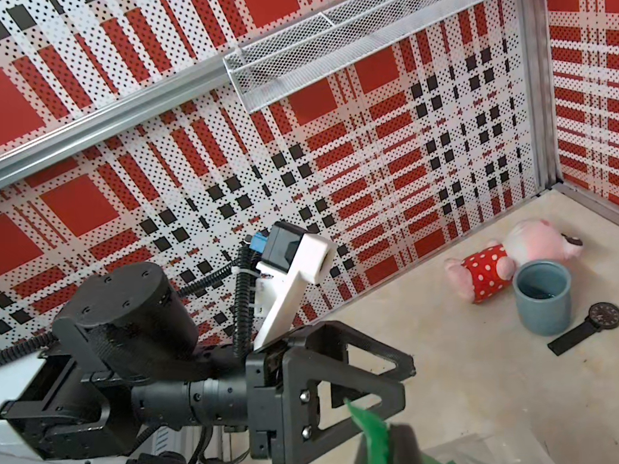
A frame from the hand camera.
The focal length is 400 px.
- How far back from the lens is the surface at (x=582, y=321), in mm? Return JSON.
- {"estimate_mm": 505}
- Please give distance of the surface at (x=165, y=37) from the surface at (x=582, y=321). Answer in mm. Return JSON.
- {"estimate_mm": 672}
- Report the depth value at the surface at (x=521, y=274). Answer in mm. Return JSON.
- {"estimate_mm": 528}
